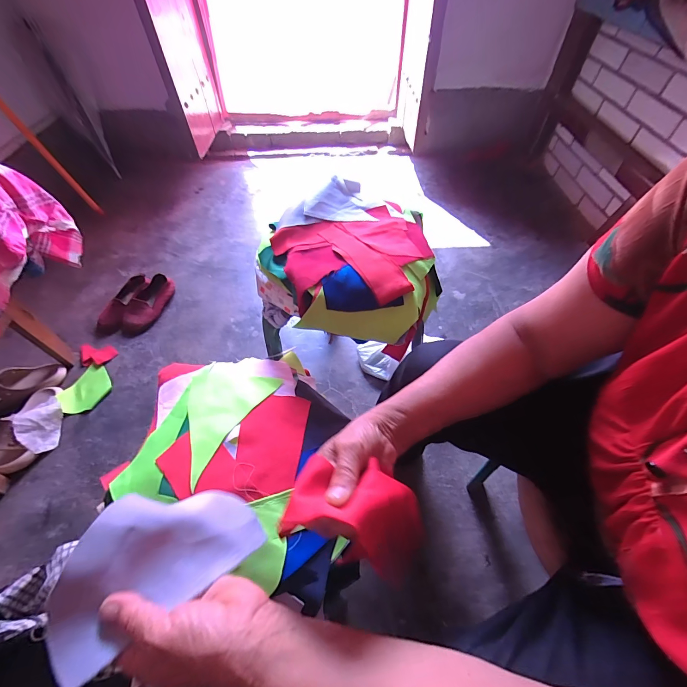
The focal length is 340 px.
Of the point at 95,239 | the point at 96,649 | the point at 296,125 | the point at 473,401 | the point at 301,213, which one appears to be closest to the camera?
the point at 96,649

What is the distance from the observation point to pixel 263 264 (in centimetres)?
56.2

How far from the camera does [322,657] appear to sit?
22.8 centimetres

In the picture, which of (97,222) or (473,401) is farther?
(97,222)

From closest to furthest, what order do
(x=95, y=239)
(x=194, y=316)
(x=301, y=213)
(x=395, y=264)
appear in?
(x=395, y=264)
(x=301, y=213)
(x=194, y=316)
(x=95, y=239)

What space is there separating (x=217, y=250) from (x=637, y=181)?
1424 millimetres

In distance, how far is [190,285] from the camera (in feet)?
3.792

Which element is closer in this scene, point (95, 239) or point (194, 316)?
point (194, 316)

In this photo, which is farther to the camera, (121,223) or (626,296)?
(121,223)

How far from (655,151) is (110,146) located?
84.42 inches

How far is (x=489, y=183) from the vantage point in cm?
154.9

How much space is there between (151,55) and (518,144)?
1.459 metres

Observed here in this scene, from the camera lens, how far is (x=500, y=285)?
1147mm

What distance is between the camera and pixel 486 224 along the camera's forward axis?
1.315 meters

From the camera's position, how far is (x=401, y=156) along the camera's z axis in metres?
1.742

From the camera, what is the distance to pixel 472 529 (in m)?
0.694

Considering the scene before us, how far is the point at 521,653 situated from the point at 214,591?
0.824ft

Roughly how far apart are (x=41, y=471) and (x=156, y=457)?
571mm

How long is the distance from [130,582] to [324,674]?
155 millimetres

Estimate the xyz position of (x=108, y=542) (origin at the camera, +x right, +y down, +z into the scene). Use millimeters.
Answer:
(-175, 148, 252)

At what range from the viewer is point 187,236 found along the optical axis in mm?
1333

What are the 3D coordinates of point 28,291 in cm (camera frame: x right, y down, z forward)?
(-96.2, -15.7, 103.3)

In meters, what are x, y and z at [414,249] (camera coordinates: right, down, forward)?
(0.122, -0.160, 0.578)
